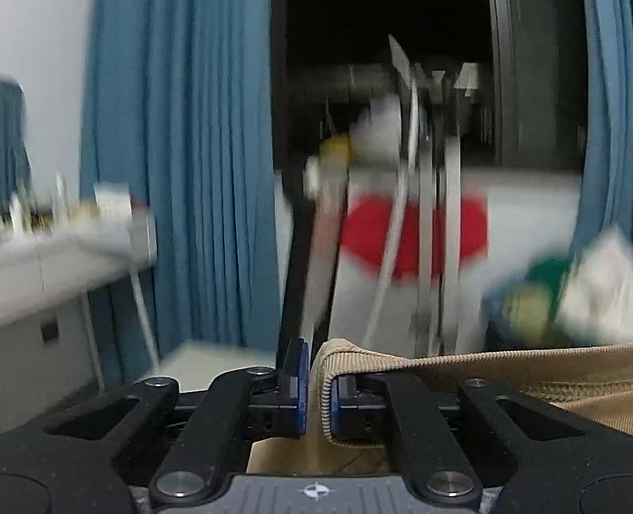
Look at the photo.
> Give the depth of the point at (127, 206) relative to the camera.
4.8 feet
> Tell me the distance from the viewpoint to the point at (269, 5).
4.7 feet
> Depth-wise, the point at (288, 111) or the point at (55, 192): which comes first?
the point at (55, 192)
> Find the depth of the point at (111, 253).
4.5 feet
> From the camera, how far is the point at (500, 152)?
4.7 feet
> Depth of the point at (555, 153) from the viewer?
4.7 feet
